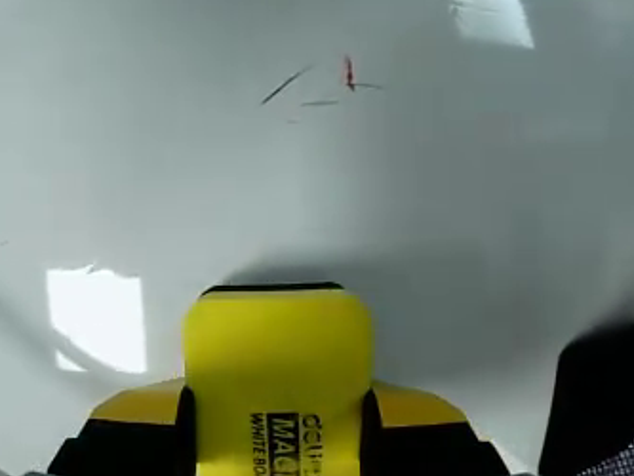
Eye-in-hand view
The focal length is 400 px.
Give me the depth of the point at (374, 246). 137 millimeters.
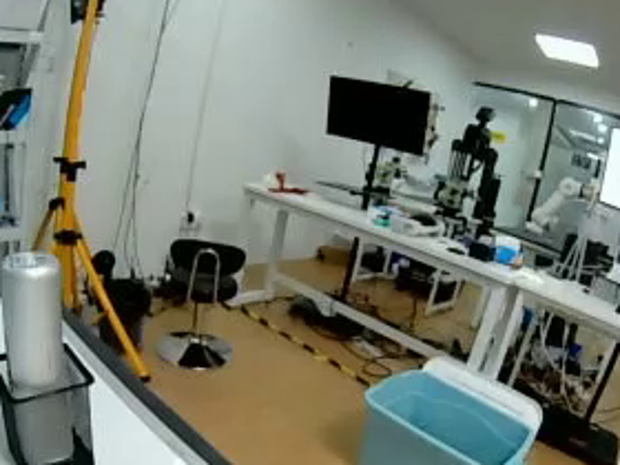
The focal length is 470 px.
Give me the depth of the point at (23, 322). 293 millimeters.
